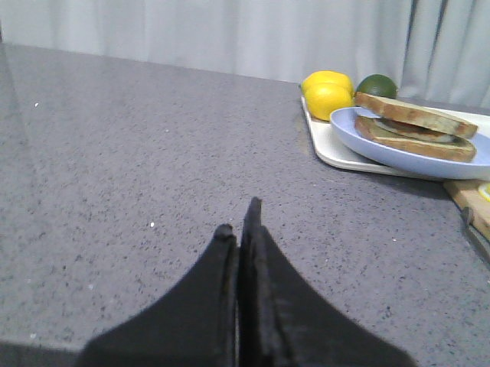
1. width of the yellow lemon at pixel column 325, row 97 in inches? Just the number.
2.5
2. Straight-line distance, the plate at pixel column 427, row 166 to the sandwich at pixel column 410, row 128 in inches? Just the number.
4.0
